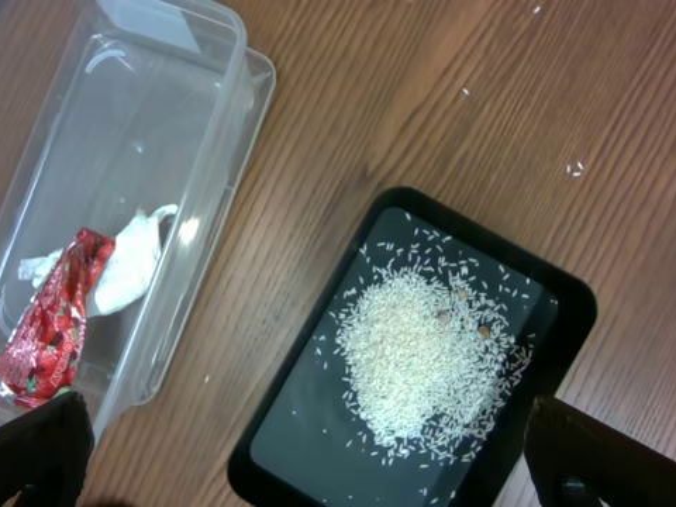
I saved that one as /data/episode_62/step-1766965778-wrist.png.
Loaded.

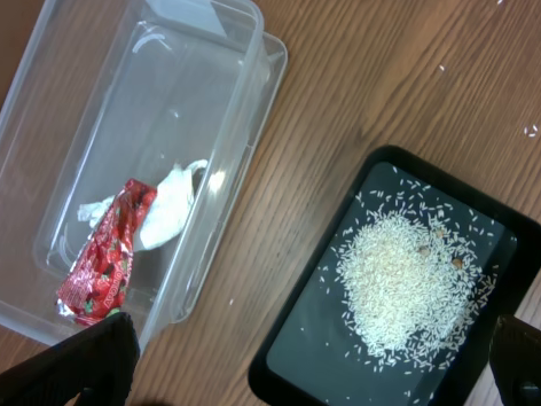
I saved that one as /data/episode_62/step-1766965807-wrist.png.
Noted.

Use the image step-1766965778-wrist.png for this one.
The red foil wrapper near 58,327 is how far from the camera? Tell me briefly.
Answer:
Depth: 0.336 m.
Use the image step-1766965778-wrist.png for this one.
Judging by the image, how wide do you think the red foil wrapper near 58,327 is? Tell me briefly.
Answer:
About 0.044 m across.
